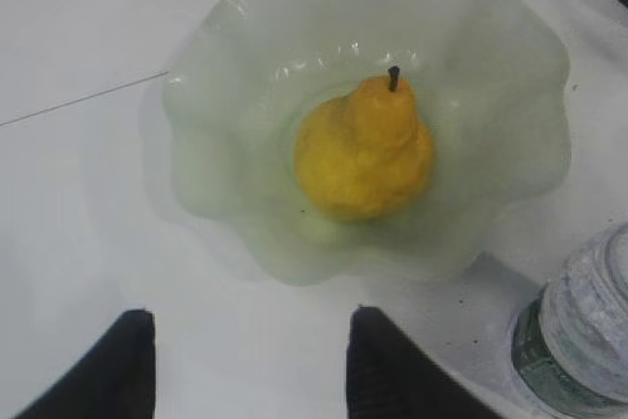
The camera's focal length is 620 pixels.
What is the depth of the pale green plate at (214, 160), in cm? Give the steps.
True size ≈ 20.9 cm
Opposite edges: (169, 124), (562, 100)
Size in pixels = √((562 - 169)² + (124 - 100)²) = 394 px
Distance = focal length × true size / size in pixels = 620 × 20.9 / 394 = 32.9 cm
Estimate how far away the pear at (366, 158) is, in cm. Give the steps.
True size ≈ 6.9 cm
Opposite edges: (336, 98), (393, 212)
Size in pixels = √((393 - 336)² + (212 - 98)²) = 127 px
Distance = focal length × true size / size in pixels = 620 × 6.9 / 127 = 33.7 cm
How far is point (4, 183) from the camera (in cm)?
42.7
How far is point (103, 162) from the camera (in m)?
0.420
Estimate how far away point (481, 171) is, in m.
0.342
